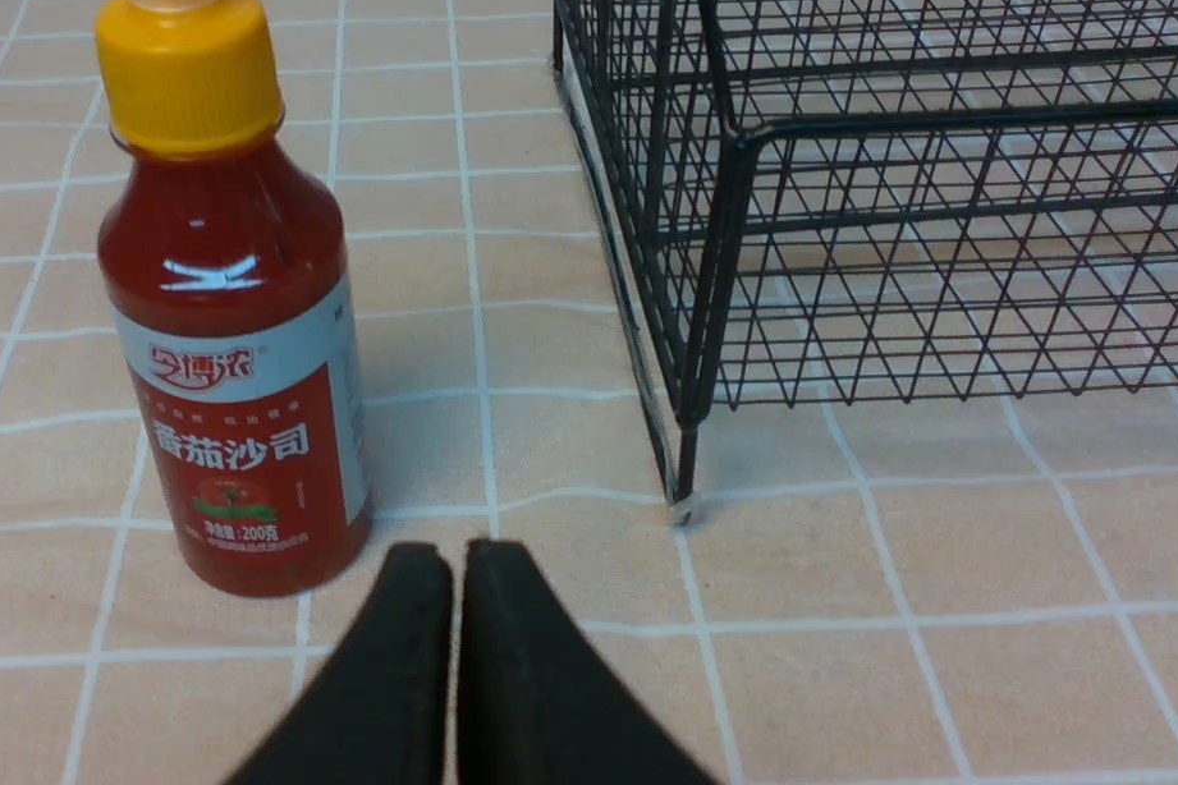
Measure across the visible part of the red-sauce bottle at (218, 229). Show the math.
Real span ≈ 4.8 cm
Opposite edges: (98, 241), (341, 217)
Apparent span = √((341 - 98)² + (241 - 217)²) = 244 px
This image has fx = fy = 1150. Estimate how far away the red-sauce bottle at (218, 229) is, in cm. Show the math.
Distance = focal length · real span / apparent span = 1150 · 4.8 / 244 = 22.6 cm
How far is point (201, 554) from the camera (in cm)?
27.3
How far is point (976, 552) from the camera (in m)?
0.28
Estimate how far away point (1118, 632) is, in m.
0.26
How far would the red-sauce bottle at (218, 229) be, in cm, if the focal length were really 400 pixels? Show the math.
Distance = focal length · real span / apparent span = 400 · 4.8 / 244 = 7.9 cm
